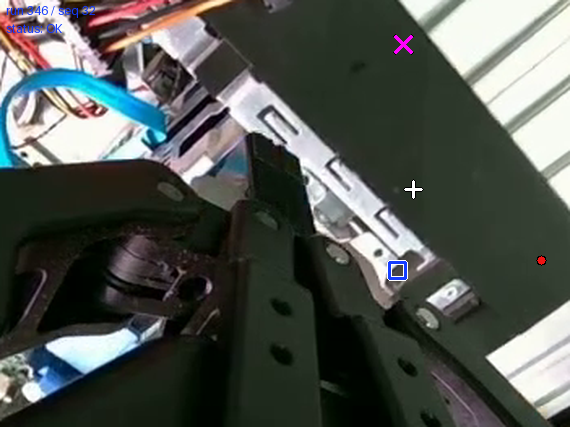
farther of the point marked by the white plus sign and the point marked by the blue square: point marked by the blue square
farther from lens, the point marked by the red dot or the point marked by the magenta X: point marked by the red dot
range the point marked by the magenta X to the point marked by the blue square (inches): 3.0
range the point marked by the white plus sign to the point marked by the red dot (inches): 1.9
